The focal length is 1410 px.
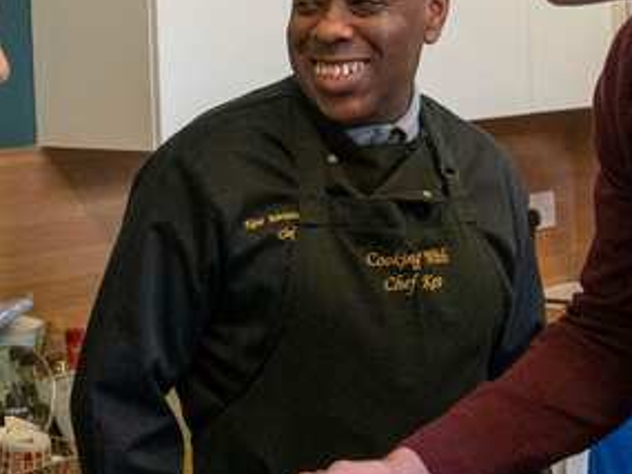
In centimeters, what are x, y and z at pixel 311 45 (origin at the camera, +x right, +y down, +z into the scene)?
(-1, -25, 185)

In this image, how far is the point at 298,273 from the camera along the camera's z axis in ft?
5.80

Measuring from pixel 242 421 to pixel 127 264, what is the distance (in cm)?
24

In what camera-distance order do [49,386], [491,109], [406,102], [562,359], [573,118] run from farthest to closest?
[573,118]
[491,109]
[49,386]
[406,102]
[562,359]

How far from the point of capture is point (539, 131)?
12.3 feet

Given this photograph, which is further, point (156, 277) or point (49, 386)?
point (49, 386)

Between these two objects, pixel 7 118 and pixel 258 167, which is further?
pixel 7 118

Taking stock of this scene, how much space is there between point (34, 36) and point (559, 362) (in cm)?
136

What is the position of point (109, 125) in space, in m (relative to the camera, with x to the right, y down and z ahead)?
(-0.36, -0.20, 2.45)

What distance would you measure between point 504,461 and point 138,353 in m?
0.46

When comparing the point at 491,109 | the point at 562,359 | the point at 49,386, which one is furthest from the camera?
the point at 491,109

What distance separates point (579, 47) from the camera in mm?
3324

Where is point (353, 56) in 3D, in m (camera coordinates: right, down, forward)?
(0.05, -0.24, 1.83)

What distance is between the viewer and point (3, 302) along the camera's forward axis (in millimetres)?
2481

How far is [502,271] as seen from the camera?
1894mm

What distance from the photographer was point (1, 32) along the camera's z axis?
8.27 ft

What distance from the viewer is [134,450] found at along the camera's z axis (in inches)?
68.8

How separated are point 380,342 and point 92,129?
0.92 m

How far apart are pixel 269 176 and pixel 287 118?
103 millimetres

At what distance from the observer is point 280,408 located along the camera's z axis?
1.77m

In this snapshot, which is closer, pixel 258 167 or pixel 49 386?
pixel 258 167

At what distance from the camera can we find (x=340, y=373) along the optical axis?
177 centimetres

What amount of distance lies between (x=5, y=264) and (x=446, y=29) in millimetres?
1017
